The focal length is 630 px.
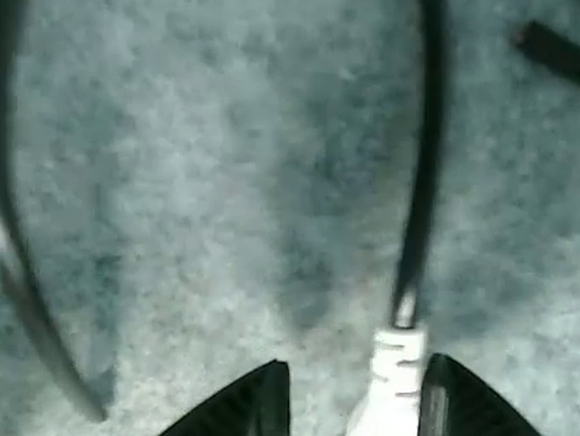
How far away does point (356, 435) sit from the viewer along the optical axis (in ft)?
0.426

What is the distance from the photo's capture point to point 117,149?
114 millimetres

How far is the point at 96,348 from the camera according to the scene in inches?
5.06

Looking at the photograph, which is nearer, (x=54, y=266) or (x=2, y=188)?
(x=2, y=188)

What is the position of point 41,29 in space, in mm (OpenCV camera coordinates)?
(-40, -30, 107)

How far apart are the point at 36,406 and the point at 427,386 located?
8.0cm

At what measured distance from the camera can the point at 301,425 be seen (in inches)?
5.32

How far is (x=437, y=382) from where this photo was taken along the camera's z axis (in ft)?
0.360

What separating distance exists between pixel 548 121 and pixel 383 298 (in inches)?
1.79

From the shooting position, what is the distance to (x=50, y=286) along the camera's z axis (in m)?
0.124

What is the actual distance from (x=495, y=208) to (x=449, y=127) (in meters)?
0.018

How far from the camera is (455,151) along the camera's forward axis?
0.113 m

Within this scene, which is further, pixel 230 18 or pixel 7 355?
pixel 7 355

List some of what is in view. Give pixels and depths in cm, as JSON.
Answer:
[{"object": "white two-prong plug", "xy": [392, 426], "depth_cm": 12.6}]

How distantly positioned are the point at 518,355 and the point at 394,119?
58mm

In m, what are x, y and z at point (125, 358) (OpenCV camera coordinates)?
(-0.033, 0.029, 0.129)

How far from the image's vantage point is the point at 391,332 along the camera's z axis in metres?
0.118
